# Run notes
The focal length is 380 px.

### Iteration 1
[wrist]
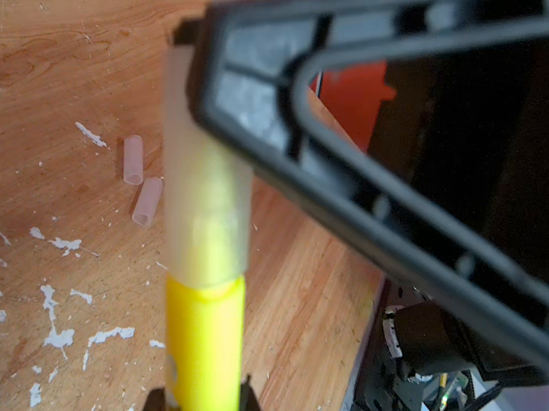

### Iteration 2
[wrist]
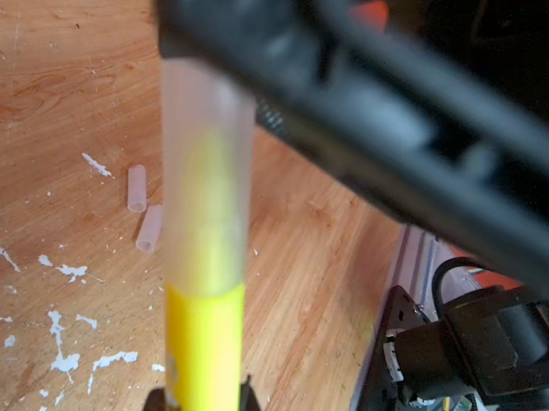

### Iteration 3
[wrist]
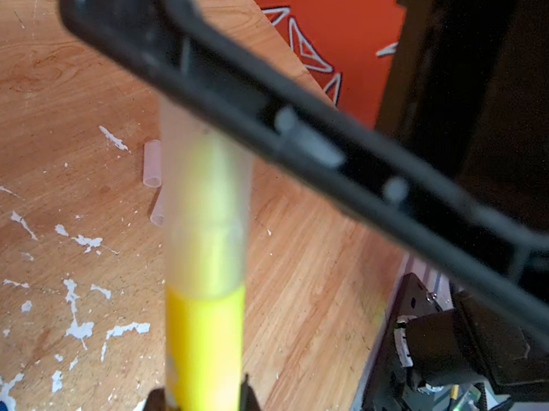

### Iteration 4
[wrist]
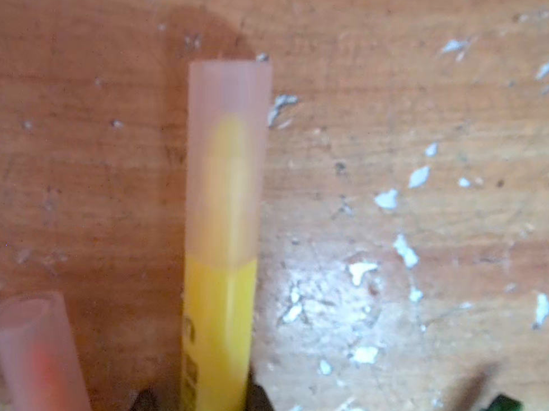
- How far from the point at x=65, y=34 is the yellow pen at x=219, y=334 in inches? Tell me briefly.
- The distance is about 2.5 in.
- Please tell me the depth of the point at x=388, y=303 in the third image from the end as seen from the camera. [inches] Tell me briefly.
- 19.3 in.
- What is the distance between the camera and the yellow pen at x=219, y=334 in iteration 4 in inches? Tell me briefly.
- Looks like 3.0 in.
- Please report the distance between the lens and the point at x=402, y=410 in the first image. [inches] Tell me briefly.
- Roughly 15.1 in.
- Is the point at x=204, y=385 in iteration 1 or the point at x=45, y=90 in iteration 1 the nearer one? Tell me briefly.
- The nearer one is the point at x=204, y=385 in iteration 1.
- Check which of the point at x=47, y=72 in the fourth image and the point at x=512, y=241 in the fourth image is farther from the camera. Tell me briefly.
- I'd go with the point at x=512, y=241 in the fourth image.
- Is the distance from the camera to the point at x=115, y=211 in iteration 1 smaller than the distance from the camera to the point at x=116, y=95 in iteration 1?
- Yes.
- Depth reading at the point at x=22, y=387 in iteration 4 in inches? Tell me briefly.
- Somewhere near 2.7 in.
